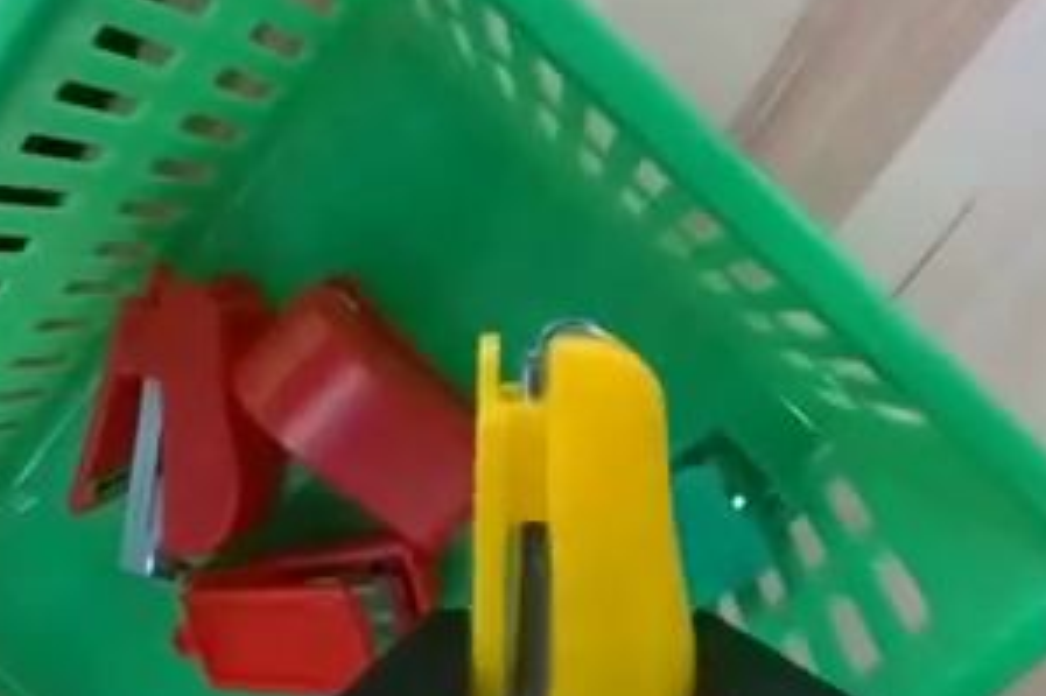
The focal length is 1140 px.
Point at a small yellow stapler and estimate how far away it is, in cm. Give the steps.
Pixel: (578, 564)
Endpoints: (474, 563), (680, 563)
Apparent size = 680 - 474 = 206 px
True size ≈ 1.7 cm
Distance from the camera = focal length * true size / apparent size = 1140 * 1.7 / 206 = 9.4 cm
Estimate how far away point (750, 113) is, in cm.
14.8
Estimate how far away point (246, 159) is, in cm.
15.6
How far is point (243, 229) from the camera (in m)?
0.161
